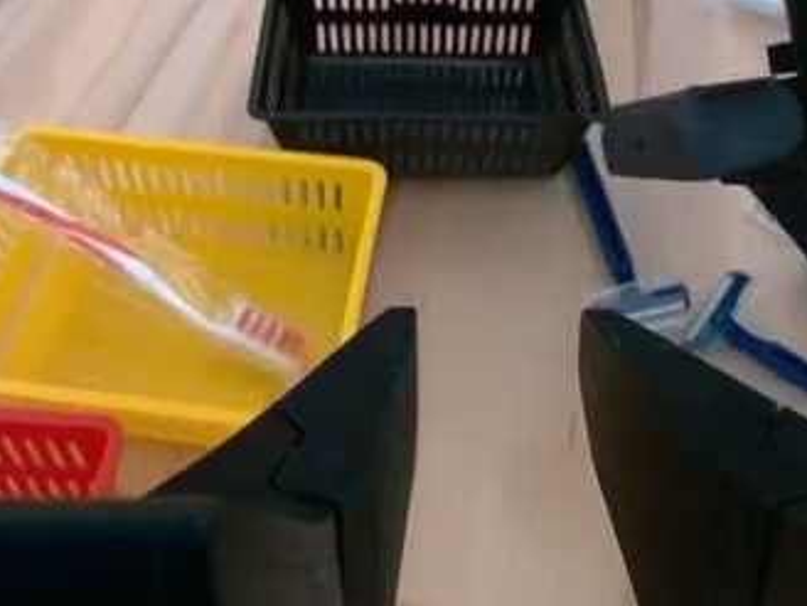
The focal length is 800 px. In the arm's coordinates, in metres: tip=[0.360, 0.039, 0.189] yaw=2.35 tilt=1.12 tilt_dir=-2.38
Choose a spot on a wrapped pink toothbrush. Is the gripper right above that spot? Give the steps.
Wrapped pink toothbrush: at (104, 254)
Going straight down, the gripper lands: below the picture
Offset right in the picture ≈ -0.130 m
Offset up in the picture ≈ 0.134 m
Picture right, in the arm's axes = (cos(yaw), sin(yaw)) = (cos(2.35), sin(2.35)) = (-0.703, 0.711)
Picture up, in the arm's axes = (-sin(yaw), cos(yaw)) = (-0.711, -0.703)
Move = offset right · picture right + offset up · picture up = -0.130 · (-0.703, 0.711) + 0.134 · (-0.711, -0.703) = (-0.004, -0.187) m
New position = tip + move = (0.360, 0.039) + (-0.004, -0.187) = (0.356, -0.148) m
Length of the move = √((-0.004)² + (-0.187)²) = 0.187 m
Lined up (within 0.02 m)? 0.187 ≥ 0.02, so no
